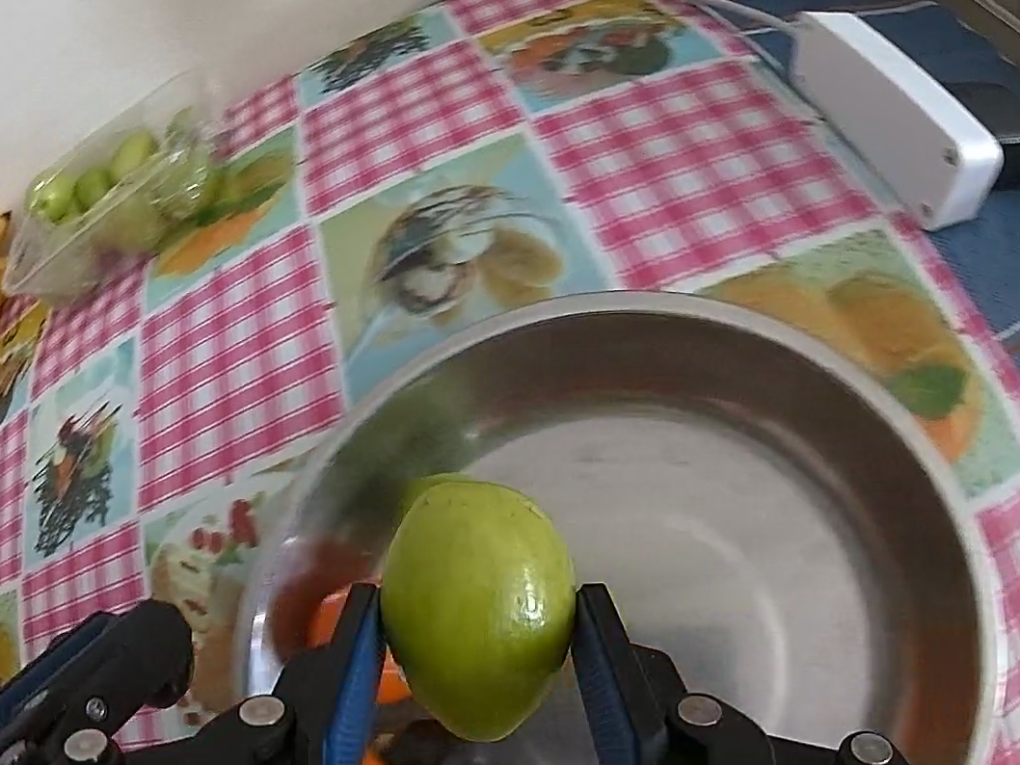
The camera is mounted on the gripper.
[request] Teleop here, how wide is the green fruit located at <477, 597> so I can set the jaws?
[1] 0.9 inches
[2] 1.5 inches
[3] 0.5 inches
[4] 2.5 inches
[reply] 2
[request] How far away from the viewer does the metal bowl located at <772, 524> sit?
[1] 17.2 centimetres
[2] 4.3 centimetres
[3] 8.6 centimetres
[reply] 1
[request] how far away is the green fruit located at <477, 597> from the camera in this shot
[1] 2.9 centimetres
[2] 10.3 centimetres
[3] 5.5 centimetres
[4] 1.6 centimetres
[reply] 2
